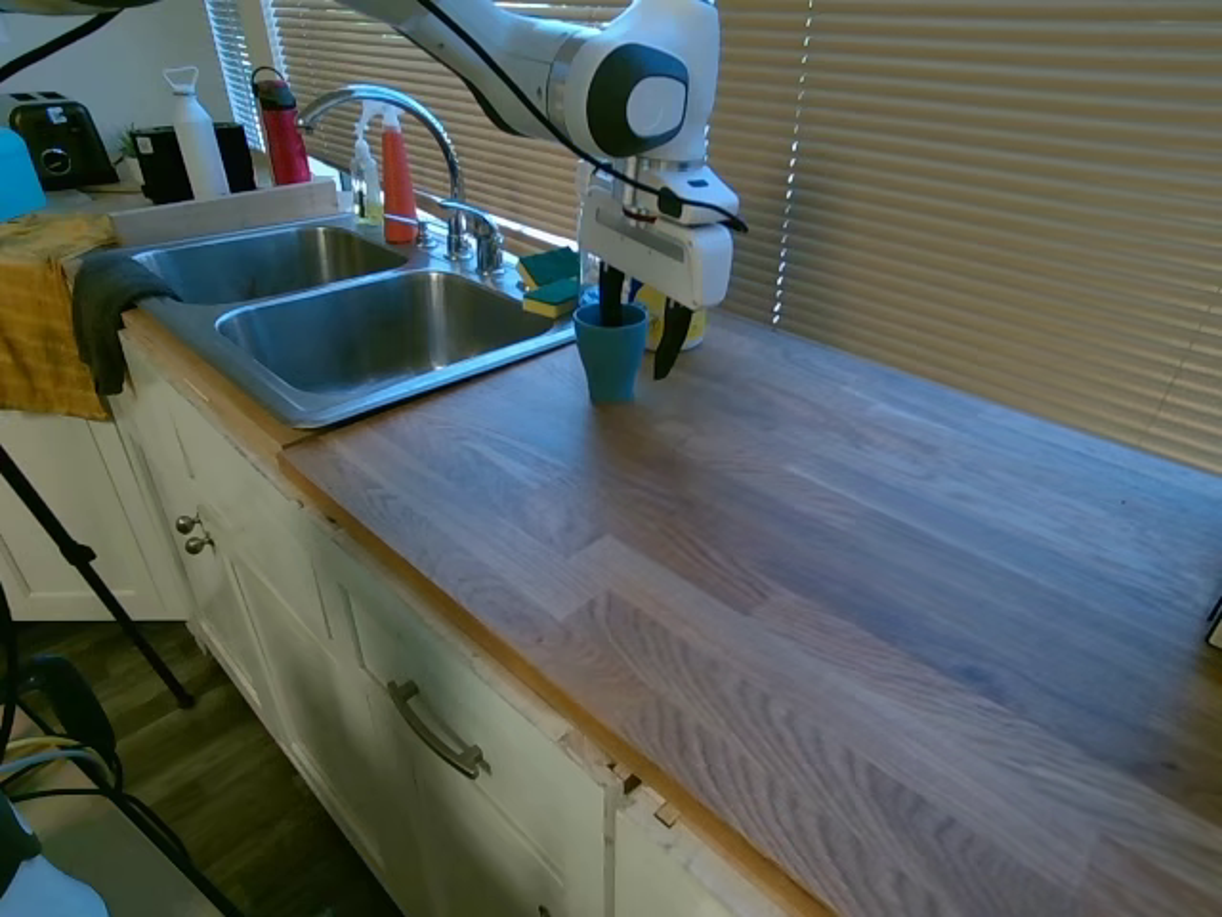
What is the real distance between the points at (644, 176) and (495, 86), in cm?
14.7
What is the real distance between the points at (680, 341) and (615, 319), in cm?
9.6
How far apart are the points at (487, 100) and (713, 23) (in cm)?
19.9
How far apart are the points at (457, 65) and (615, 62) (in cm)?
13.3
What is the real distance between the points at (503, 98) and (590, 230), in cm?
19.1
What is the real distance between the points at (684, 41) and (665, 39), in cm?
2.2
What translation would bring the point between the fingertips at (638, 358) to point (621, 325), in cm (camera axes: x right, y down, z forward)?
-1.9, -3.8, 1.6
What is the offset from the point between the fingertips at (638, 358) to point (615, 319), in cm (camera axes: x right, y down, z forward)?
-2.5, -4.3, 0.7
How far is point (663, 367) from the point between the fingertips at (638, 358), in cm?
5.1
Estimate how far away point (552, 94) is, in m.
0.596
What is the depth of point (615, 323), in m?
0.835
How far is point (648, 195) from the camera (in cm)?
68.3
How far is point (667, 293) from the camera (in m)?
0.740
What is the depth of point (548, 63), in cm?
59.3
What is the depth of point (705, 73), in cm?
64.2
